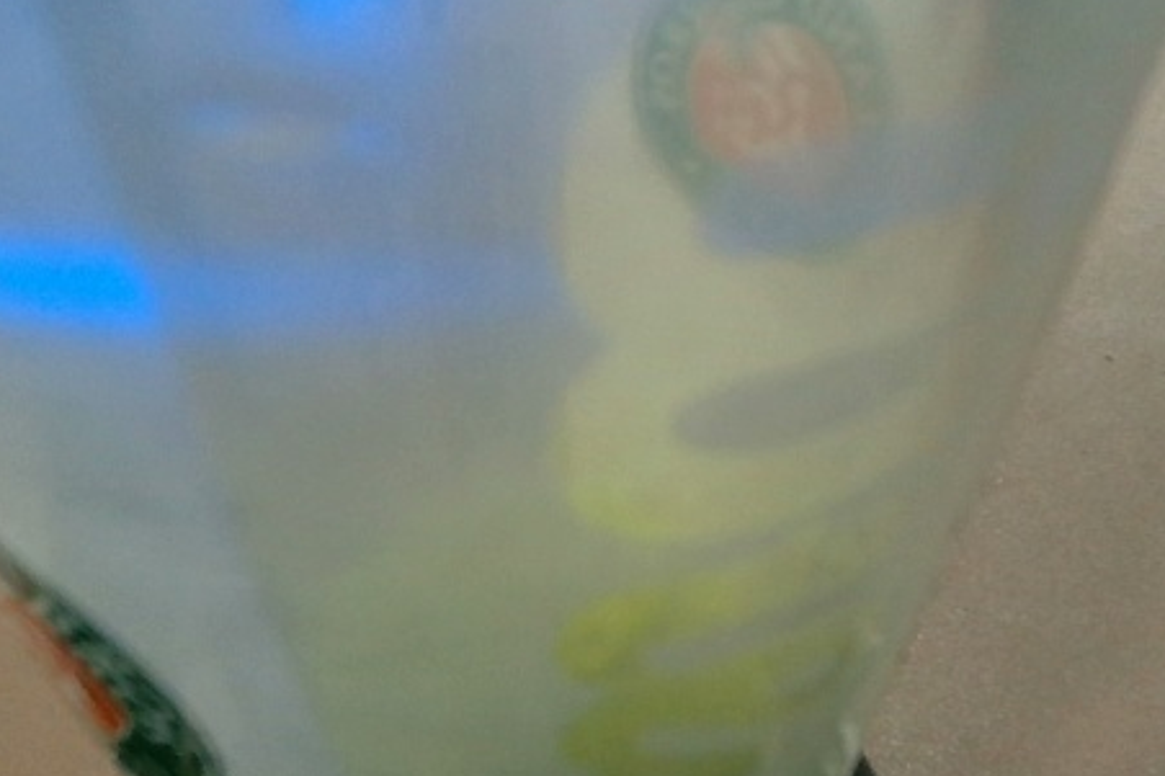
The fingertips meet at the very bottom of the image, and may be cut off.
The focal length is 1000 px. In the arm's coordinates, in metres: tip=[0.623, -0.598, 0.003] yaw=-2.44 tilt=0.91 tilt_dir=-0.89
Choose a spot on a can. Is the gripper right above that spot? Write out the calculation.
Can: pixel (534, 406)
Where the gripper would land: (533, 767)
Offset right in the image ~ 0.004 m
Offset up in the image ~ -0.010 m (measured parallel to the ground, though from here the point appears above the landing spot)
Image right, in the arm's axes = (cos(yaw), sin(yaw)) = (cos(-2.44), sin(-2.44)) = (-0.764, -0.645)
Image up, in the arm's axes = (-sin(yaw), cos(yaw)) = (0.645, -0.764)
Move = offset right * image right + offset up * image up = 0.004 * (-0.764, -0.645) + (-0.010) * (0.645, -0.764) = (-0.010, 0.005) m
New position = tip + move = (0.623, -0.598) + (-0.010, 0.005) = (0.613, -0.593) m
Length of the move = sqrt((-0.010)**2 + 0.005**2) = 0.011 m
Lined up (within 0.02 m)? 0.011 < 0.02, so yes
